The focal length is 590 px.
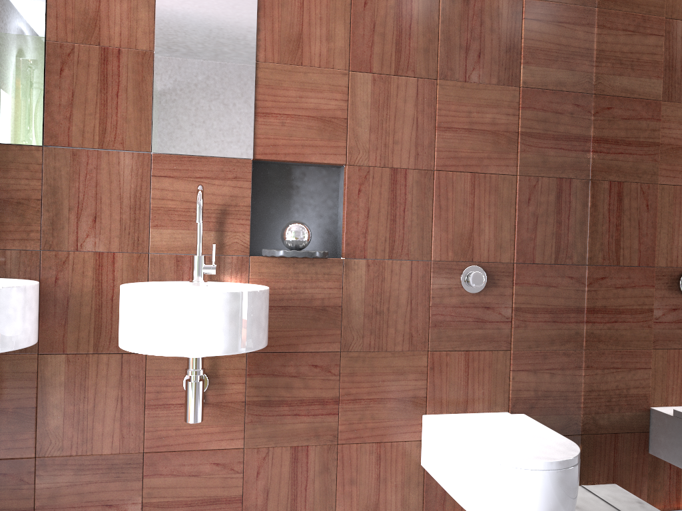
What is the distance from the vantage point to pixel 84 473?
184cm

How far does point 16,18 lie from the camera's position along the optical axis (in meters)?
1.77

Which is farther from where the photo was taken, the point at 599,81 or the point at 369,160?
the point at 599,81

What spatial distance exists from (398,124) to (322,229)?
45 centimetres

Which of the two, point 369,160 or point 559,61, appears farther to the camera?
point 559,61

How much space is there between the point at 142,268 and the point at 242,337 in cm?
50

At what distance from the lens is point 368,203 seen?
2021 millimetres

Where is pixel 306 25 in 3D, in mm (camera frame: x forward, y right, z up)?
(1966, -114, 766)

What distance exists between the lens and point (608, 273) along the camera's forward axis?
2081 millimetres

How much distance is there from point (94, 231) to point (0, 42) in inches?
24.4

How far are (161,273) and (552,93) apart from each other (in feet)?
4.97

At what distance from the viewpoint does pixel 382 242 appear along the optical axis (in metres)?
2.04

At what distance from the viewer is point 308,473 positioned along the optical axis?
1.99m

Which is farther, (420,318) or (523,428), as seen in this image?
(420,318)

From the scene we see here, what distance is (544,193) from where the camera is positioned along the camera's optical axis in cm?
215

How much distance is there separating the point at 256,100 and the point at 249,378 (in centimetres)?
91

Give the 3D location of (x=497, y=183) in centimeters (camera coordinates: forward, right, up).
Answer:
(212, 56, 26)

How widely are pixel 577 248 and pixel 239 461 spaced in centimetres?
142

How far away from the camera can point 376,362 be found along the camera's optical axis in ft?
6.69

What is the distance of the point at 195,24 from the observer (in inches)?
74.0

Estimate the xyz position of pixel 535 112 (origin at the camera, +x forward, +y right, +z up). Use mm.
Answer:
(2138, 705, 520)
